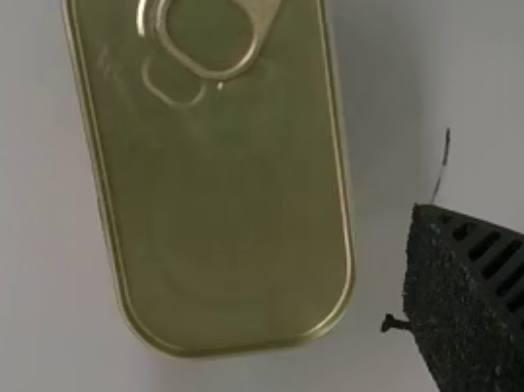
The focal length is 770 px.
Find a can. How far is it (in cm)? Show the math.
Pixel: (197, 28)
Endpoints: (90, 143), (339, 109)
Size in pixels = sqrt((339 - 90)^2 + (143 - 109)^2) = 251 px
True size: about 5.8 cm
Depth = focal length * true size / size in pixels = 770 * 5.8 / 251 = 17.8 cm
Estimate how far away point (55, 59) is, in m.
0.22
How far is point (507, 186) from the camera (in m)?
0.23
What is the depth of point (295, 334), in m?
0.19
